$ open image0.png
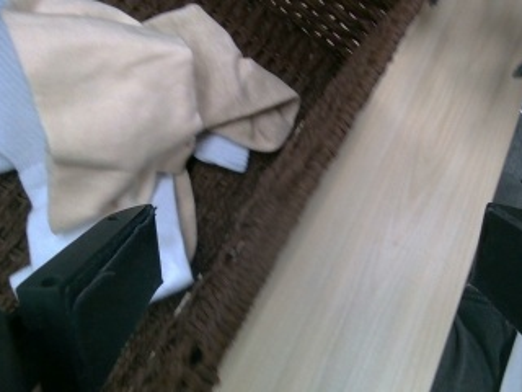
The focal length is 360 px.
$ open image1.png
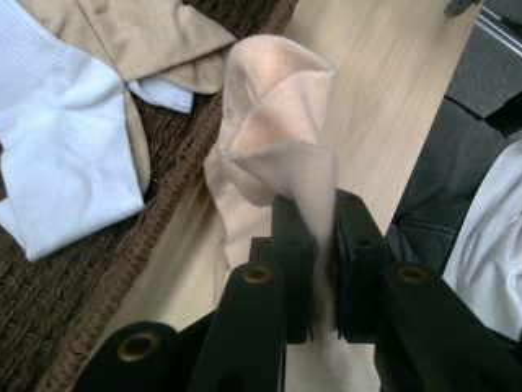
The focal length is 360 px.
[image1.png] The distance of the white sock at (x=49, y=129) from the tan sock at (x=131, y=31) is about 8.9 cm.
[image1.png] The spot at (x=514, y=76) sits 117.9 cm from the camera.
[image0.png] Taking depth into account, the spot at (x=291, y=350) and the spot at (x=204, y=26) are 22.1 cm apart.
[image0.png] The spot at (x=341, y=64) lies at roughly 28.3 cm from the camera.
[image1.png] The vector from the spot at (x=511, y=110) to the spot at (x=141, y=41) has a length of 55.2 cm.
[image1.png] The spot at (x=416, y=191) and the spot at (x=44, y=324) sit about 38.0 cm from each other.
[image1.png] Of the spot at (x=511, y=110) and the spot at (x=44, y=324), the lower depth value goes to the spot at (x=44, y=324).
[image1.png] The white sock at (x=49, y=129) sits 24.3 cm from the camera.
